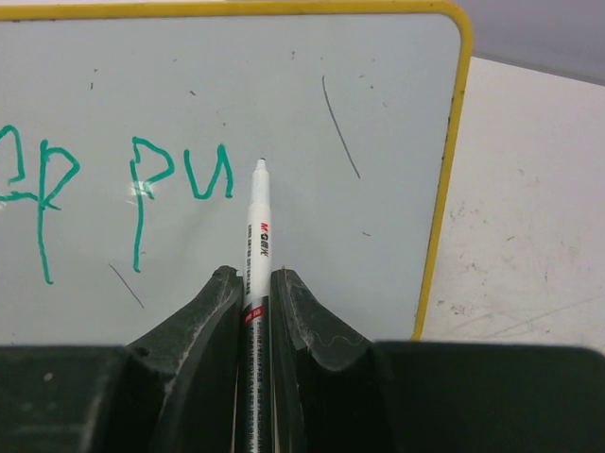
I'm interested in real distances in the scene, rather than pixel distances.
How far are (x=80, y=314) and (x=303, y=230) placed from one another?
0.14m

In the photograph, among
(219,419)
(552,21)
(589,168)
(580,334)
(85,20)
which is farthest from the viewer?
(552,21)

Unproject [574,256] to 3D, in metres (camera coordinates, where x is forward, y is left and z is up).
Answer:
(0.369, -0.231, -0.025)

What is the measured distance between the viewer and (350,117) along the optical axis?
0.21 m

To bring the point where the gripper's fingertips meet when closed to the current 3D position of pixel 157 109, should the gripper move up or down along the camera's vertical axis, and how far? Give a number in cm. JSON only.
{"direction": "up", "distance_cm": 7.4}

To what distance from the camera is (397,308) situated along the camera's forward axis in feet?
0.88

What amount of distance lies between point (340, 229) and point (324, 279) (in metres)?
0.03

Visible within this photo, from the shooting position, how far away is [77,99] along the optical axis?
0.18 metres

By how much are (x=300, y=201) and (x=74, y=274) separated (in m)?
0.13

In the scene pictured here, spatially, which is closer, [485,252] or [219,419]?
[219,419]

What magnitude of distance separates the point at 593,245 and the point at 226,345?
0.40 meters

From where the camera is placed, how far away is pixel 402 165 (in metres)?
0.22

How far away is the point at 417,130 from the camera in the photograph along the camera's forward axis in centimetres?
21.5

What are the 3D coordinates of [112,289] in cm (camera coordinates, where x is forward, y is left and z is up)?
(22.4, 10.8, -3.6)

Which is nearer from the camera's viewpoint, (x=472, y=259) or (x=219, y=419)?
(x=219, y=419)

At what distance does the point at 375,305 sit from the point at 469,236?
0.14 m

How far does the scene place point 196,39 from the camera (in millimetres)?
178

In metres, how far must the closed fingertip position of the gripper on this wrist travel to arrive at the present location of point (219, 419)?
0.08

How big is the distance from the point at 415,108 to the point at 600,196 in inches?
11.85

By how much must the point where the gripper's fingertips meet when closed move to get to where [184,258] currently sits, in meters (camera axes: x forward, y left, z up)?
(0.077, 0.049, 0.000)

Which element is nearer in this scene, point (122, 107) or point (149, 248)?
point (122, 107)

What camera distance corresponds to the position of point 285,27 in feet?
0.60

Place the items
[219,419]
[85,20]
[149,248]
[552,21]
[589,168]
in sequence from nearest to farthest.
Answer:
[219,419], [85,20], [149,248], [589,168], [552,21]

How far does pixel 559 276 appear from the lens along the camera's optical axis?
35.5 centimetres

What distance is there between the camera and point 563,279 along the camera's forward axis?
0.35 metres

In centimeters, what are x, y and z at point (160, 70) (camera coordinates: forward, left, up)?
(18.0, 6.5, 7.1)

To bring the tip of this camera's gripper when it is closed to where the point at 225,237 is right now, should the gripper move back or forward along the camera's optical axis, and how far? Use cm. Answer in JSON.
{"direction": "forward", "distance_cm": 7.6}
